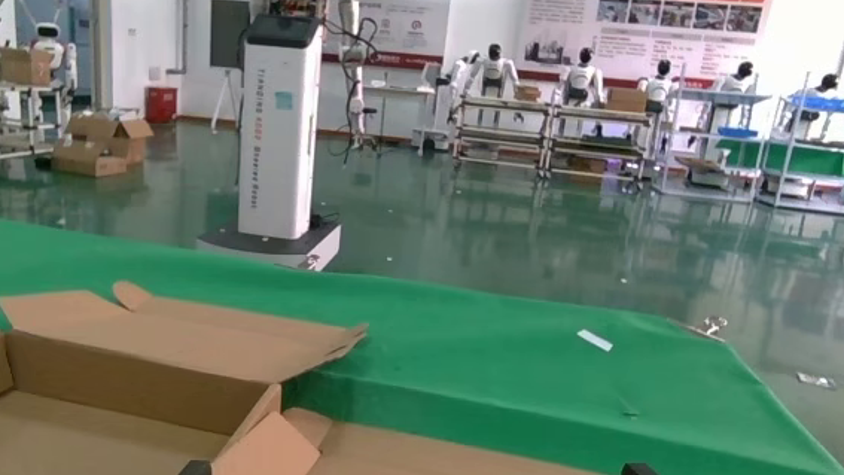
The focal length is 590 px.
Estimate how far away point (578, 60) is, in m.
6.189
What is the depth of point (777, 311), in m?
2.989
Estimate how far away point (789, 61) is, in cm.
585.8
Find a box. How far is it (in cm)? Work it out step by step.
Location: (622, 100)
Edge pixels: (609, 98), (646, 101)
Size in the image = √((646 - 609)² + (101 - 98)²) = 37 px
True size ≈ 34.5 cm
Depth = focal length × true size / size in the image = 590 × 34.5 / 37 = 550.1 cm
